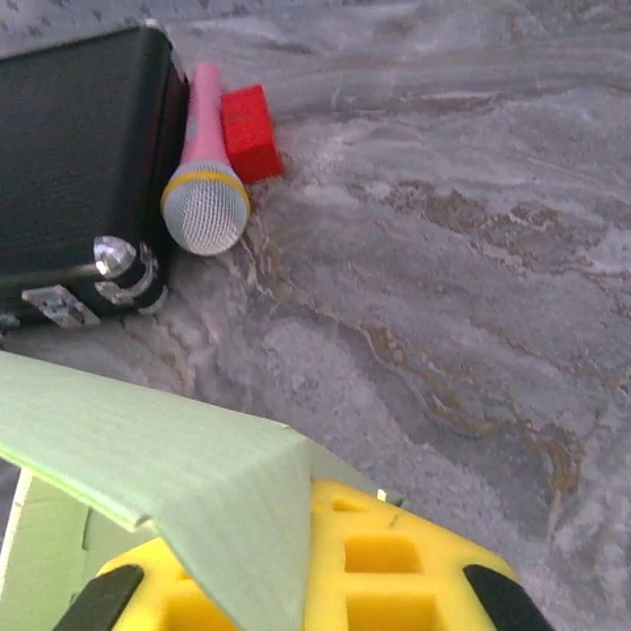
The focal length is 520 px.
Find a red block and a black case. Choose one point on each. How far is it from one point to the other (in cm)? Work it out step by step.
Red block: pixel (246, 117), depth ≈ 33.5 cm
Black case: pixel (36, 157), depth ≈ 30.5 cm
Difference across the image ≈ 12.8 cm
Depth difference = 33.5 - 30.5 = 3.0 cm
Total distance = √(difference across the image² + depth difference²) = √(12.8² + 3.0²) = 13.1 cm
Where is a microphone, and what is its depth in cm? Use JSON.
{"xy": [205, 203], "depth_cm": 28.5}
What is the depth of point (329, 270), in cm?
30.2
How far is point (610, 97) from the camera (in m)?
0.32
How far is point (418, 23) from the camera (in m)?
0.39
